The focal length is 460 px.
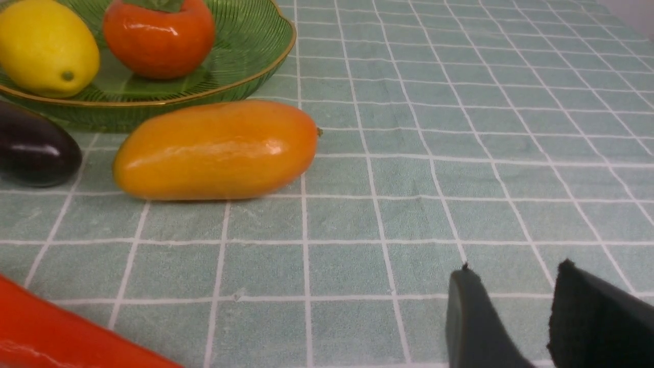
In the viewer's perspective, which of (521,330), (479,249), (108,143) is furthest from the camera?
(108,143)

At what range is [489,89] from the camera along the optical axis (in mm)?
429

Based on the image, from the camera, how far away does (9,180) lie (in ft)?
0.954

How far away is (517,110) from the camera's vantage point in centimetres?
40.7

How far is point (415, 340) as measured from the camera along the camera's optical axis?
0.771ft

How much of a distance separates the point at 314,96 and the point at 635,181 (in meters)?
0.257

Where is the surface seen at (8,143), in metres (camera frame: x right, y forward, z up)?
(-0.188, 0.266, 0.028)

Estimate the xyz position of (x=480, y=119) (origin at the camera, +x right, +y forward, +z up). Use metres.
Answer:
(0.120, 0.390, 0.061)

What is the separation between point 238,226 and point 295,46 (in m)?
0.247

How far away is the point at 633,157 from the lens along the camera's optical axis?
0.369 metres

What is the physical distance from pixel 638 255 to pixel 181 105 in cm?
31.0

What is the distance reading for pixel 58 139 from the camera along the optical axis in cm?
27.8

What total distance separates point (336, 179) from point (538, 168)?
6.08 inches

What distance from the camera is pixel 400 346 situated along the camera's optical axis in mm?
232

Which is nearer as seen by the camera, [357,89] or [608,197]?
[608,197]

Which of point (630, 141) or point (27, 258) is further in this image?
point (630, 141)

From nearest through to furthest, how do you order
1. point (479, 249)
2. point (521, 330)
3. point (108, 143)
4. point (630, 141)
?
point (521, 330), point (479, 249), point (108, 143), point (630, 141)

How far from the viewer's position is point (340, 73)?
0.428 m

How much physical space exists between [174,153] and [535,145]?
10.73 inches

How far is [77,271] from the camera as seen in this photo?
24.8 centimetres

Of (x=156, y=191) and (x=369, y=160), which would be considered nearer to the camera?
(x=156, y=191)

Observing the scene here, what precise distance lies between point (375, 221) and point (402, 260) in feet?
0.111

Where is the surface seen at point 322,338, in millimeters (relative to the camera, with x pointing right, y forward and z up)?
(-7, 231, -73)
